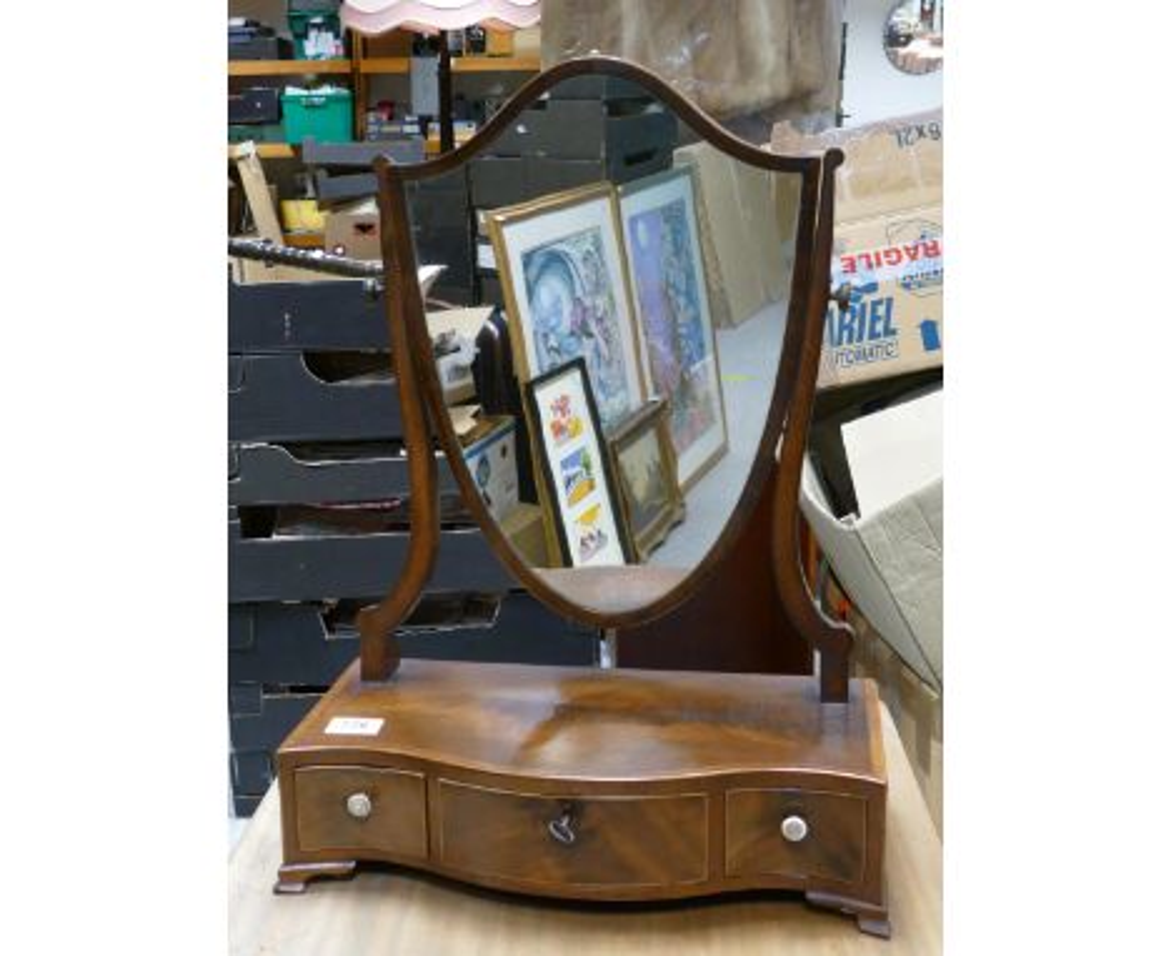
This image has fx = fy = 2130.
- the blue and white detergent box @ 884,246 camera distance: 2.1 m
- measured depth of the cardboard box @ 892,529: 1.9 m
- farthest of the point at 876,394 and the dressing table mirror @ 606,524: the point at 876,394
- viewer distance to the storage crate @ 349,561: 2.3 m
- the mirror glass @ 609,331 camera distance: 1.7 m
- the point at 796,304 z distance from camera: 1.7 m
